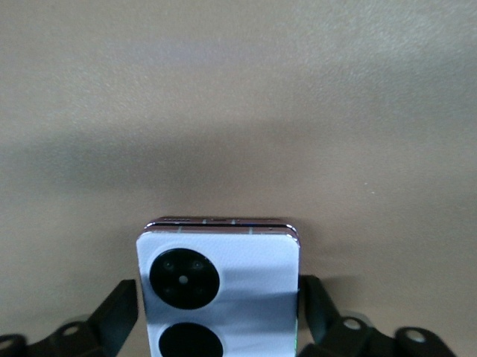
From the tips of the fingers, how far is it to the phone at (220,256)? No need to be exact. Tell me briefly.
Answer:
The straight-line distance between the gripper tips and the phone at (220,256) is 5 cm.
